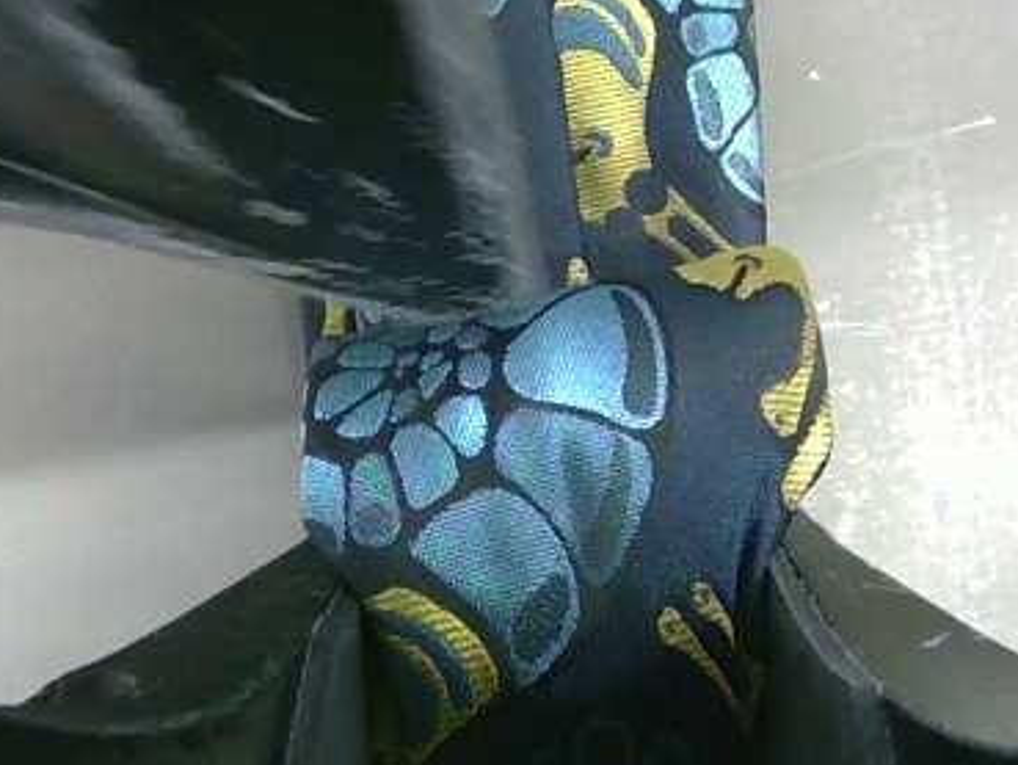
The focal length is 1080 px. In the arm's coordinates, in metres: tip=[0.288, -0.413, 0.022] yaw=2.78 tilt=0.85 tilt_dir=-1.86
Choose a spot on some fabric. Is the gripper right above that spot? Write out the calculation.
Fabric: pixel (550, 490)
Going straight down, the gripper lands at: (575, 485)
Gap right in the image: about 0.001 m
Gap up in the image: about 0.006 m
Image right, in the arm's axes = (cos(yaw), sin(yaw)) = (cos(2.78), sin(2.78)) = (-0.935, 0.354)
Image up, in the arm's axes = (-sin(yaw), cos(yaw)) = (-0.354, -0.935)
Move = gap right * image right + gap up * image up = 0.001 * (-0.935, 0.354) + 0.006 * (-0.354, -0.935) = (-0.003, -0.005) m
Target = tip + move = (0.288, -0.413) + (-0.003, -0.005) = (0.285, -0.418) m
Distance to move = sqrt((-0.003)^2 + (-0.005)^2) = 0.006 m
Lined up (within 0.02 m)? 0.006 < 0.02, so yes
